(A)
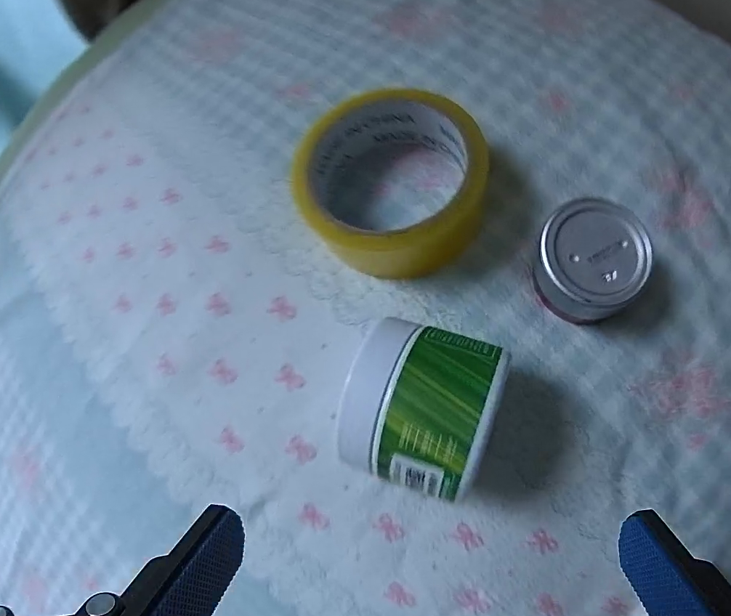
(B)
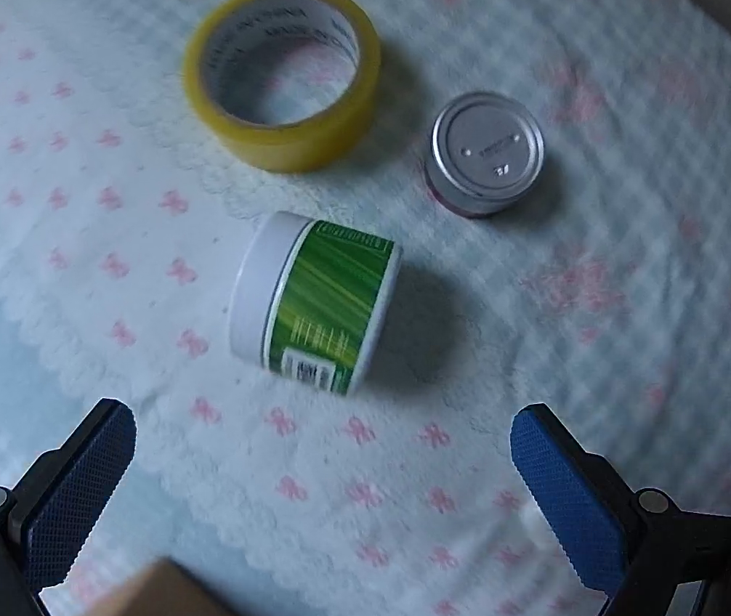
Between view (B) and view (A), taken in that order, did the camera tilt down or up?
up

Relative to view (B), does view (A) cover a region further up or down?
up

